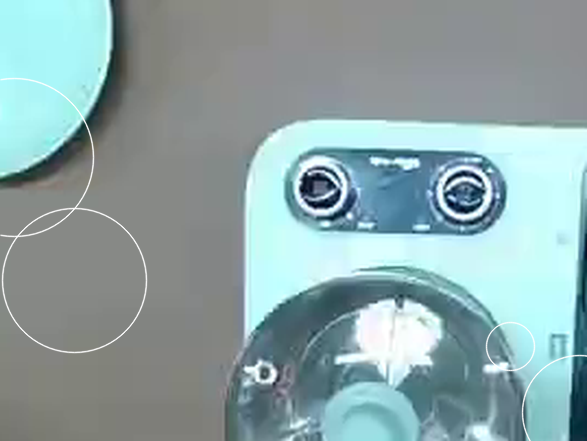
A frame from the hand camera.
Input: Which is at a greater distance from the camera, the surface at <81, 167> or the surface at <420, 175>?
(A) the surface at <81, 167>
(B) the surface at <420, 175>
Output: A
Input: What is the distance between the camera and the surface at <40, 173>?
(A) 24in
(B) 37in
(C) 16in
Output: A
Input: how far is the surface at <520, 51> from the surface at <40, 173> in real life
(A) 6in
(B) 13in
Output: B
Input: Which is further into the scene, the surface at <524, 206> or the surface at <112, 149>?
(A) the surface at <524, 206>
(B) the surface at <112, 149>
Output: B
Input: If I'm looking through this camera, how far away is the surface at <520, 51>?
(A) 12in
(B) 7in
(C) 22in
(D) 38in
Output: C
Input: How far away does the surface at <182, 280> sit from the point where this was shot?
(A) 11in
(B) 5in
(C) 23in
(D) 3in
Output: C
